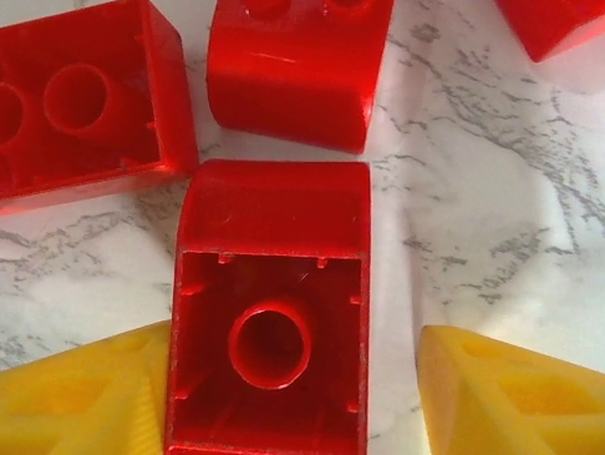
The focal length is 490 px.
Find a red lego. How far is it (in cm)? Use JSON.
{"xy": [272, 323], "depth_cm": 8.6}
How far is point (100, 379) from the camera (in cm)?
7.0
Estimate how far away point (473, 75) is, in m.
0.101
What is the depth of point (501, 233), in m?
0.097
